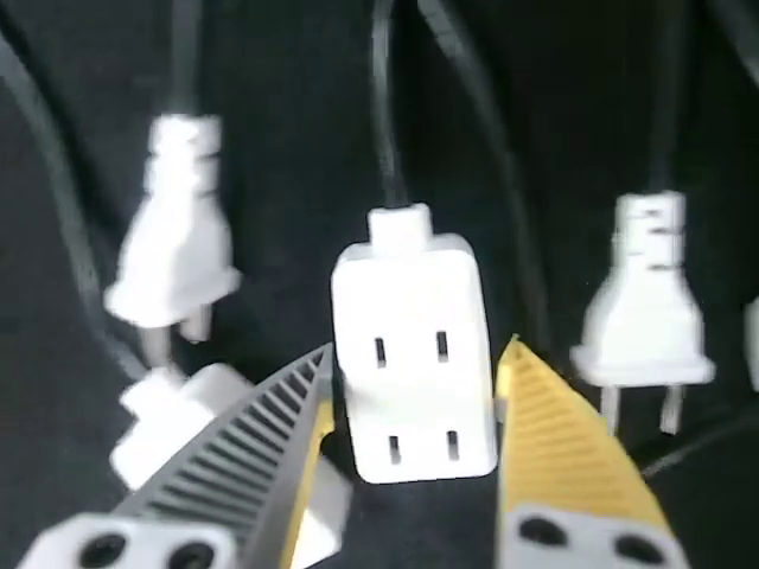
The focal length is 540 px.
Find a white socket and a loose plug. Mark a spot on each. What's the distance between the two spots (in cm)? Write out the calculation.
White socket: pixel (410, 315), depth ≈ 11.0 cm
Loose plug: pixel (645, 320), depth ≈ 10.5 cm
Offset in the image plane ≈ 4.5 cm
Depth offset = 11.0 - 10.5 = 0.5 cm
Distance = √(offset in the image plane² + depth offset²) = √(4.5² + 0.5²) = 4.5 cm
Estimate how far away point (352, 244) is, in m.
0.12
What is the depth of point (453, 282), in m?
0.11
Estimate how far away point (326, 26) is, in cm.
10.7
